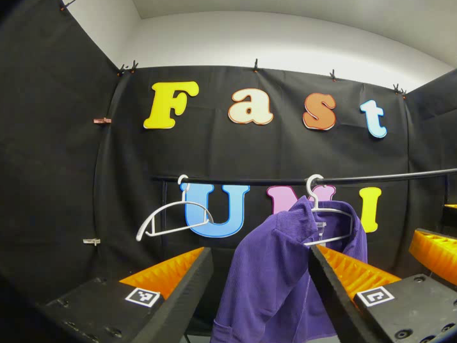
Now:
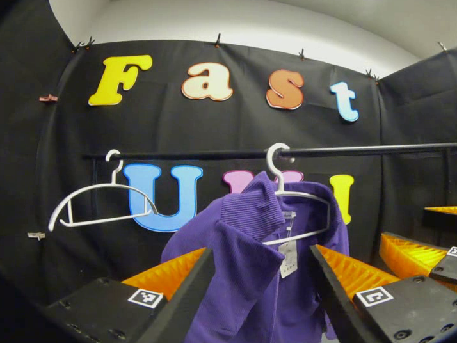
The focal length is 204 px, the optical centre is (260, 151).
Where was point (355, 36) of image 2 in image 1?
[382, 47]
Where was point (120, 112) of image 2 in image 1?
[174, 135]
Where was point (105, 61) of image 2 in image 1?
[154, 86]
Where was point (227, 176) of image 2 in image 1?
[270, 190]
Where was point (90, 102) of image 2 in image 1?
[145, 125]
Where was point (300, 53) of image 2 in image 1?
[331, 74]
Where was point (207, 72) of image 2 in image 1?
[249, 98]
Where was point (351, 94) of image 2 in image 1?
[380, 111]
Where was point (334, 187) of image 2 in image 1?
[363, 199]
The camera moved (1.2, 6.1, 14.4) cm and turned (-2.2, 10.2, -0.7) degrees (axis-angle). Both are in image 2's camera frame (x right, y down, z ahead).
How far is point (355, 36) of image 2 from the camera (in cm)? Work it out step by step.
In image 1: (382, 47)
Lens distortion: too large to triangulate
Estimated depth ~ 187.7 cm
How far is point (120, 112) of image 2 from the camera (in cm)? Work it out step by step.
In image 1: (174, 135)
Lens distortion: too large to triangulate
Estimated depth ~ 74.0 cm
